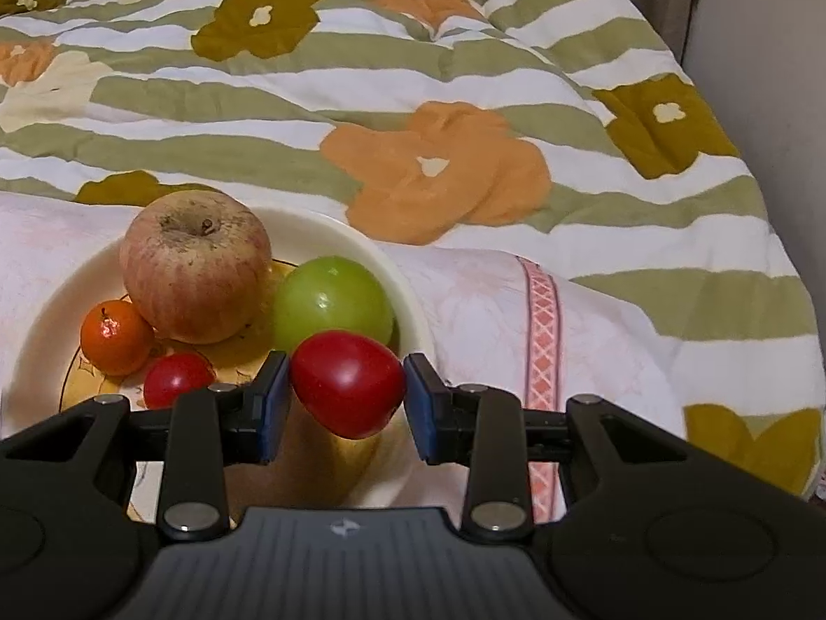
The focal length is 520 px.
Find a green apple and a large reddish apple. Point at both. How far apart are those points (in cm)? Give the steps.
Green apple: at (329, 292), depth ≈ 20.8 cm
Large reddish apple: at (193, 257), depth ≈ 21.0 cm
Difference across the image ≈ 5.8 cm
Depth difference = 21.0 - 20.8 = 0.2 cm
Total distance = sqrt(difference across the image^2 + depth difference^2) = sqrt(5.8^2 + 0.2^2) = 5.8 cm
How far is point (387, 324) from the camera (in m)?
0.209
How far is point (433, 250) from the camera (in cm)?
30.2
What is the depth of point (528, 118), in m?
0.630
